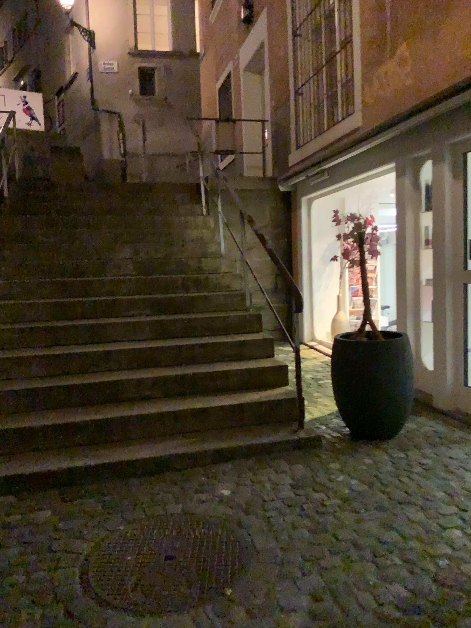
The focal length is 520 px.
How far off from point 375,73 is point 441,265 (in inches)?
72.1

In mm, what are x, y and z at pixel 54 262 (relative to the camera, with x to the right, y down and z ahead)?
(-1703, -421, 4902)

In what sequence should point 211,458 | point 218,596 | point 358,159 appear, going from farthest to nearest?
point 358,159 → point 211,458 → point 218,596

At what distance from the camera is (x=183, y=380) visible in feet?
12.4

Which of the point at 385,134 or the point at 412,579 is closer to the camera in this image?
the point at 412,579

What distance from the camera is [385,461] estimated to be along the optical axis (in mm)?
3045

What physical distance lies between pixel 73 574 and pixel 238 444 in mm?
1340

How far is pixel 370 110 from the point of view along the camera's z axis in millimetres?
4492

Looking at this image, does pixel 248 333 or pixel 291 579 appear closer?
pixel 291 579

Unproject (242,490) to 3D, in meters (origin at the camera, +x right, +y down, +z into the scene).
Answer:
(0.05, 0.99, 2.79)

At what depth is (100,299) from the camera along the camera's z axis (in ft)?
14.7

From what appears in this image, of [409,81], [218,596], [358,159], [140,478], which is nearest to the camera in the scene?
[218,596]

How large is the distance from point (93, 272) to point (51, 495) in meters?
2.48

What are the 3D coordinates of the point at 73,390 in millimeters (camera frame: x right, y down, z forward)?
(-1100, 567, 3553)

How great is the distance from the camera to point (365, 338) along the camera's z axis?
3408 mm

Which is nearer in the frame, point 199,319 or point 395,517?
point 395,517

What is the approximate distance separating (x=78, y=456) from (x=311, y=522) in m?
1.45

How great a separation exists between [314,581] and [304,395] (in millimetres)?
2503

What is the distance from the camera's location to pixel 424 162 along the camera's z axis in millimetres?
4031

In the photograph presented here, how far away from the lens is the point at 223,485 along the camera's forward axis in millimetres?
2859

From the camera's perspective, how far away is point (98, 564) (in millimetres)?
2186

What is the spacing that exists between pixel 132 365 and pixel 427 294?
96.3 inches

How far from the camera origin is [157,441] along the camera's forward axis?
10.7ft
